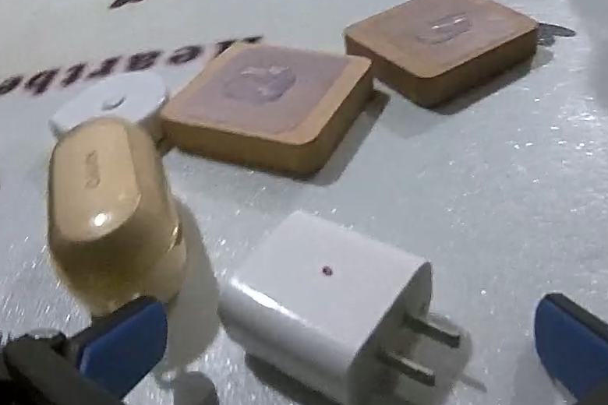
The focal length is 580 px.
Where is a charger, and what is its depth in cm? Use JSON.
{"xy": [323, 300], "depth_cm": 14.1}
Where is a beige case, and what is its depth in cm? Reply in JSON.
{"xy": [440, 44], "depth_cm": 25.5}
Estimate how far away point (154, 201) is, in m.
0.167
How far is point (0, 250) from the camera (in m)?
0.204
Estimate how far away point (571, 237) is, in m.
0.181
